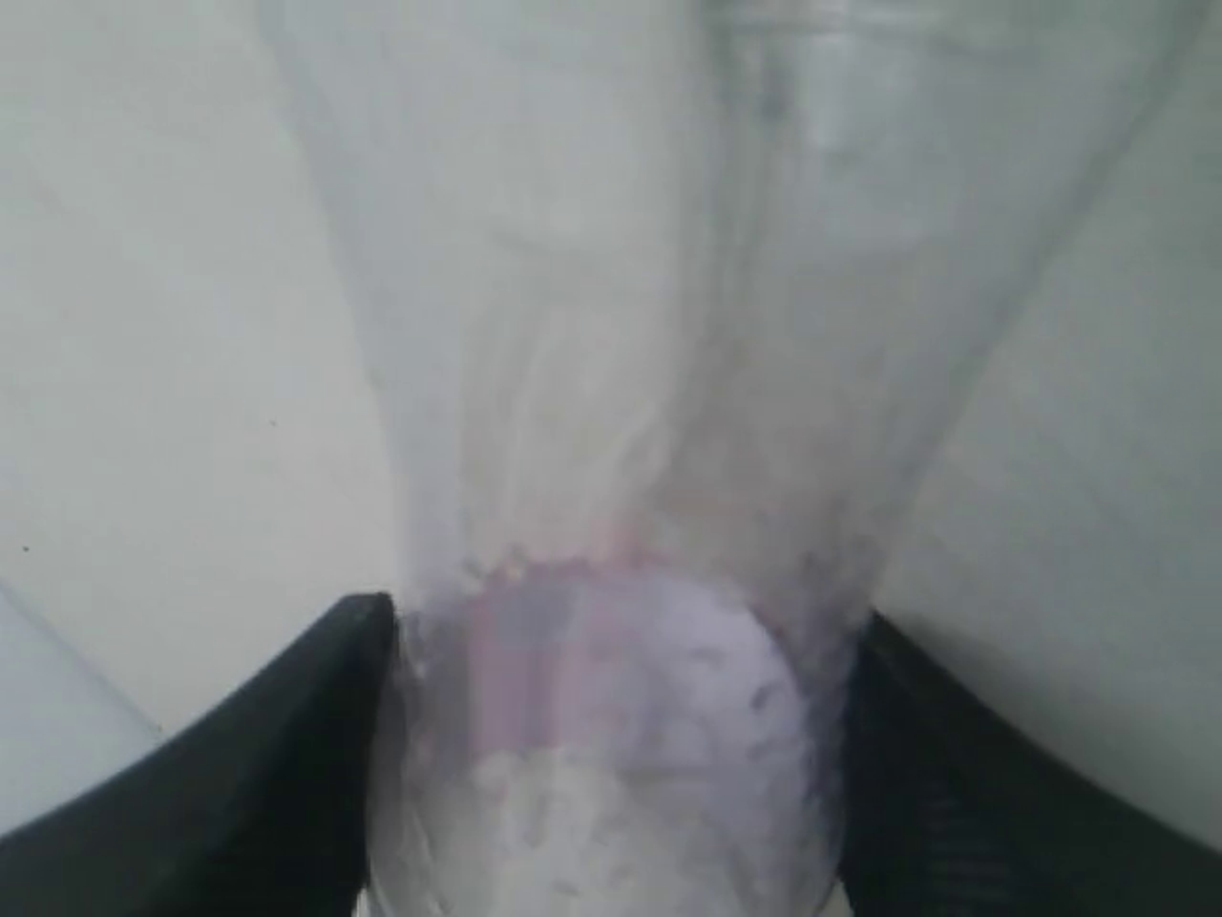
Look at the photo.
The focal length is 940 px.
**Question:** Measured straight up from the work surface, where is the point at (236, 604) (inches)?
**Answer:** 0in

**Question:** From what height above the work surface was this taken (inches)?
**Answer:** 4in

